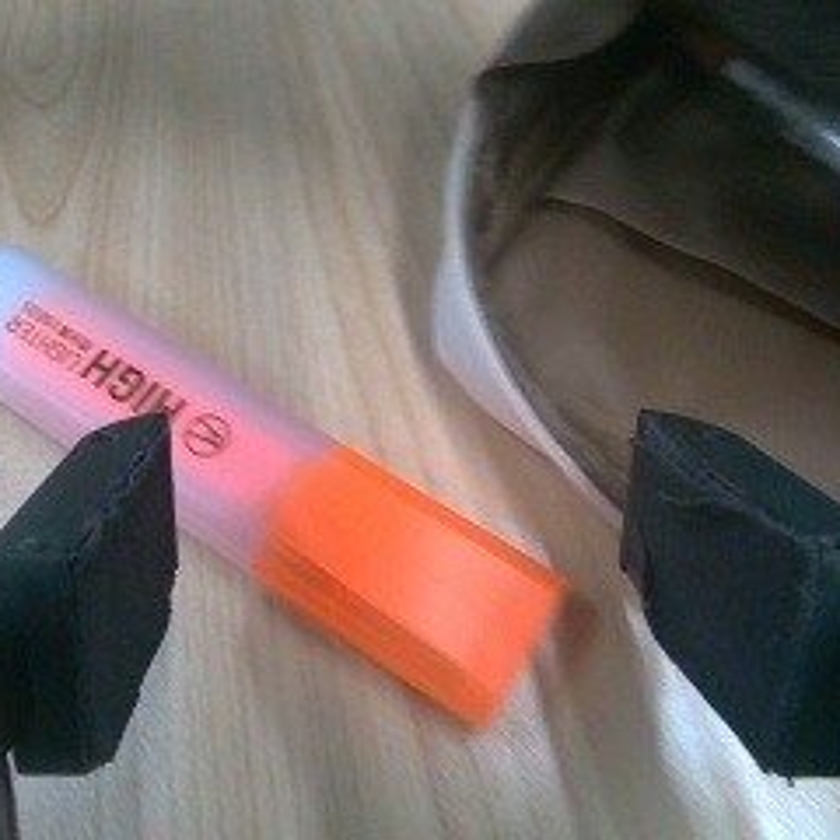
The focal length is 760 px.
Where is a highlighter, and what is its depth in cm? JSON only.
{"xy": [414, 586], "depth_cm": 10.7}
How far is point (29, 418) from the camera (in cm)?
13.4
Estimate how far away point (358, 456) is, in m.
0.118
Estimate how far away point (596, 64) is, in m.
0.135
